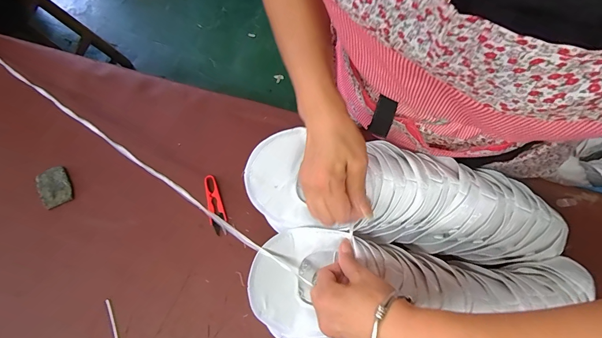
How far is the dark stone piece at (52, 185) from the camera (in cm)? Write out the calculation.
Edge pixels: (46, 169), (60, 205)
True span ≈ 6.5 cm
Span in the image = √((60 - 46)² + (205 - 169)²) = 39 px
Focal length ≈ 340 px
Distance = focal length · true span / span in the image = 340 · 6.5 / 39 = 56.7 cm
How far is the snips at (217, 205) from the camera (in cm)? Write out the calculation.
Edge pixels: (204, 177), (220, 234)
True span ≈ 9.9 cm
Span in the image = √((220 - 204)² + (234 - 177)²) = 59 px
Distance = focal length · true span / span in the image = 340 · 9.9 / 59 = 57.1 cm
